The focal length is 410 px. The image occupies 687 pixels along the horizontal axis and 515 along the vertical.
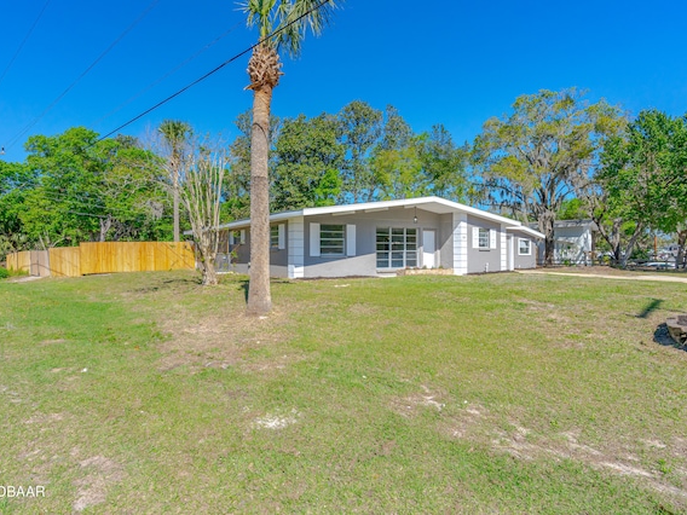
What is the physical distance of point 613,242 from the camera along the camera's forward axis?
2721cm

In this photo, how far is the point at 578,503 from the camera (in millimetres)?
2602

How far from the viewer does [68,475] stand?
2718 millimetres

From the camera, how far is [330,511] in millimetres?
2446

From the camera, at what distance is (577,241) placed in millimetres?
31451

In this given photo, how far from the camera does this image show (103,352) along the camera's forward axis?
19.0 feet

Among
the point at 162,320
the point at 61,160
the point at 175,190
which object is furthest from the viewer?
the point at 61,160

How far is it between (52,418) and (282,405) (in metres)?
2.03

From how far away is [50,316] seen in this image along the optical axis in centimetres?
856

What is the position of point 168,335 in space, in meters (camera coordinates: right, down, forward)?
(-2.94, 1.31, 6.80)

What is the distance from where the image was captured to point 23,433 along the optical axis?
3.27 meters

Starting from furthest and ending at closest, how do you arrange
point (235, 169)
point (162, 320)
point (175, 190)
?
point (235, 169), point (175, 190), point (162, 320)

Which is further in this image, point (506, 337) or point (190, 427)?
point (506, 337)

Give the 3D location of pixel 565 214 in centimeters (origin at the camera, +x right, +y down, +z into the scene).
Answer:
(2428, -470, 4522)

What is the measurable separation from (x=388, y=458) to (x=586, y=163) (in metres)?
28.4

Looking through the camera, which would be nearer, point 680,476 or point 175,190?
point 680,476

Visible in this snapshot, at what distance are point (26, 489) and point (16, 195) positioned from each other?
3060 centimetres

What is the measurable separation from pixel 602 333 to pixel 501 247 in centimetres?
1425

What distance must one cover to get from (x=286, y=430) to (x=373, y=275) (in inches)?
523

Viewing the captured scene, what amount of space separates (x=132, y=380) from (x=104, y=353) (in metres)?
1.46

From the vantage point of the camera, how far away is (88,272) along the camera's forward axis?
2092 centimetres

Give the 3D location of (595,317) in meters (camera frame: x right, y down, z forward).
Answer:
(4.70, 1.12, 7.72)

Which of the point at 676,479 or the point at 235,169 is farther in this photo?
the point at 235,169
